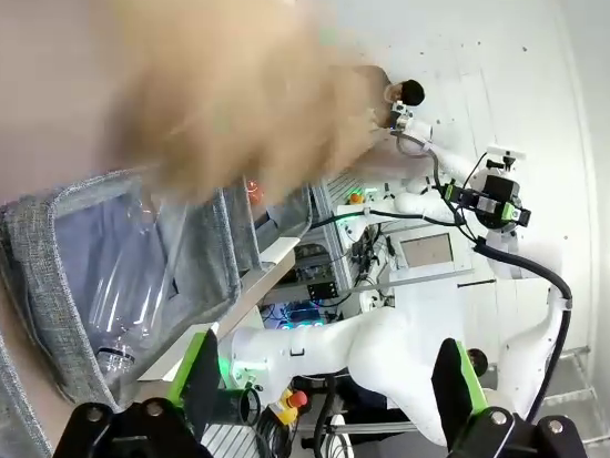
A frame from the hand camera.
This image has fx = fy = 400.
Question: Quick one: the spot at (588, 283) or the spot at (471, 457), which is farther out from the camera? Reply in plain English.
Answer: Probably the spot at (588, 283).

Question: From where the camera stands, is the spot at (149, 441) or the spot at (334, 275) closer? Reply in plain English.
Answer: The spot at (149, 441), by the look of it.

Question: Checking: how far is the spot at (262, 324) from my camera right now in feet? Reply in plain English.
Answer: About 3.3ft from the camera.

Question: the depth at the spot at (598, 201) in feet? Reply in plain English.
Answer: Approximately 9.2ft.

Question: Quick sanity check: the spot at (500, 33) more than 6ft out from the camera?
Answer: yes

